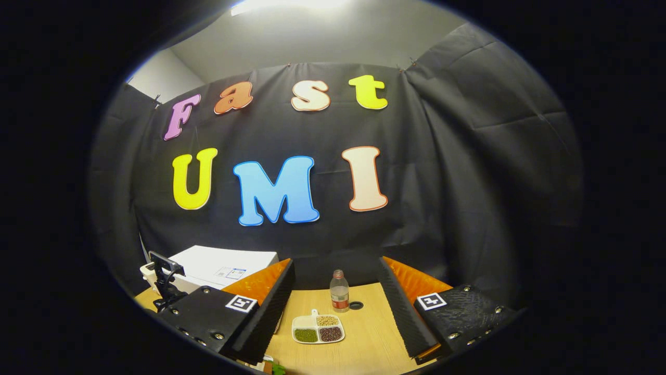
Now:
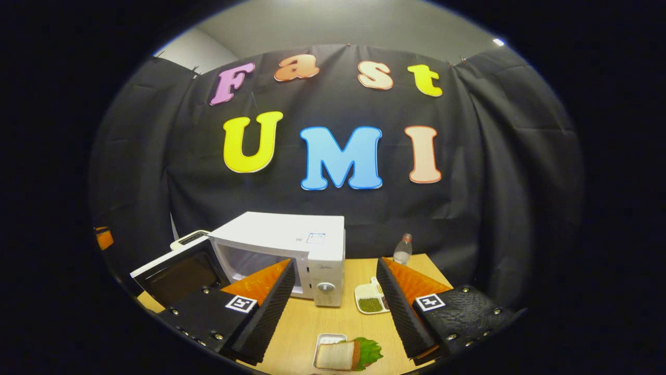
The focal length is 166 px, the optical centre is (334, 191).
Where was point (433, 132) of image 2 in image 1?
[374, 152]
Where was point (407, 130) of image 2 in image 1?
[344, 154]
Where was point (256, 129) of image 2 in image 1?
[196, 167]
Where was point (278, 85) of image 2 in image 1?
[216, 118]
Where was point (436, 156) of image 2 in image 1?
[379, 179]
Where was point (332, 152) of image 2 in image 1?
[264, 187]
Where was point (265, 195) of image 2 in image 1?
[210, 230]
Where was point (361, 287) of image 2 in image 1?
[300, 318]
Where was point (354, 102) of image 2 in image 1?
[286, 130]
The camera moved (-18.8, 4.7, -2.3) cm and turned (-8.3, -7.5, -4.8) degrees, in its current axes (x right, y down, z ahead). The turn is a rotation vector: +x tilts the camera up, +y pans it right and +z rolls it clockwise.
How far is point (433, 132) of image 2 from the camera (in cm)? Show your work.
Match in image 1: (374, 152)
Lens distortion: too large to triangulate
Estimated depth ≈ 65.3 cm
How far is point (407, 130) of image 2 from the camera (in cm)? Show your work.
Match in image 1: (344, 154)
Lens distortion: too large to triangulate
Estimated depth ≈ 66.1 cm
